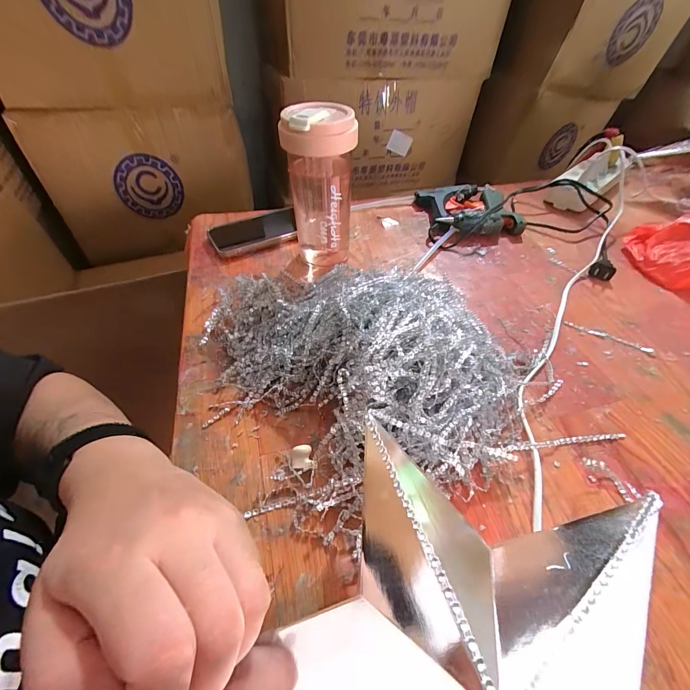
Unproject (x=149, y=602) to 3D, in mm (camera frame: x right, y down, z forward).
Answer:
(-68, 90, 113)

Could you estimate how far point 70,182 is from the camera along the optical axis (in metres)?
0.97

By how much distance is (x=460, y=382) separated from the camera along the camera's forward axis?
0.869 ft

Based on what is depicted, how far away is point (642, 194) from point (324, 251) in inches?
25.40

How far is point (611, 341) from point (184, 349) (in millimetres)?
473

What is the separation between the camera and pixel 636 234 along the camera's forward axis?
480 mm

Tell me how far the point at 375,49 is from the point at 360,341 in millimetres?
1447

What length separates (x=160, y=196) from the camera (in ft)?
3.45

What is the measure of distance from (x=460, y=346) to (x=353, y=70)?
1.41m

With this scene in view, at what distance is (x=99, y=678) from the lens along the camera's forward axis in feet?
0.36

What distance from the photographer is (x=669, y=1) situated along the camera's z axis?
45.62 inches

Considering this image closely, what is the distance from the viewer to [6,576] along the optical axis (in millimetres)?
154

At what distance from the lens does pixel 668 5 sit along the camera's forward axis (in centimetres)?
116.8

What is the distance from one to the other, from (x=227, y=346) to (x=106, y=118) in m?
0.98

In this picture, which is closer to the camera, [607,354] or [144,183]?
[607,354]

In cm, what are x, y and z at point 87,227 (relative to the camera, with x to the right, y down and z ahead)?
(-86.2, -39.2, 108.6)

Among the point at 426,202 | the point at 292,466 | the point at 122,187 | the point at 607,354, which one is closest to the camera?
the point at 292,466

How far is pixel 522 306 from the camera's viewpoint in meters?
0.40

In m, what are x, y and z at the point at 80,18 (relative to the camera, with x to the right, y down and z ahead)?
(-0.636, -0.786, 0.781)

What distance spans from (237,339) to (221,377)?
0.143 ft

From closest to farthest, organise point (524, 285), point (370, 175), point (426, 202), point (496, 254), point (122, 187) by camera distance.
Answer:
point (524, 285) < point (496, 254) < point (426, 202) < point (122, 187) < point (370, 175)

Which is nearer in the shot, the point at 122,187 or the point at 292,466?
the point at 292,466

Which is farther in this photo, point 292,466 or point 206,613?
point 292,466
